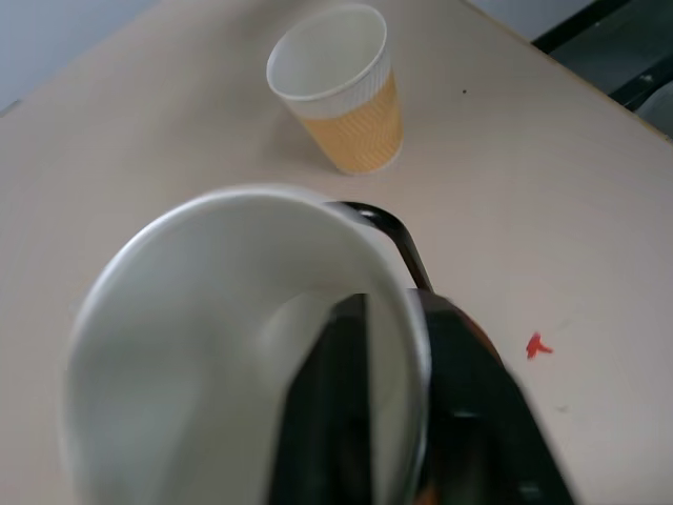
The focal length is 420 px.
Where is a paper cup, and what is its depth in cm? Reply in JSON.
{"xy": [340, 116], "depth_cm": 22.9}
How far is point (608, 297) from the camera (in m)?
0.210
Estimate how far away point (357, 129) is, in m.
0.241
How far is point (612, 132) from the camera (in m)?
0.241
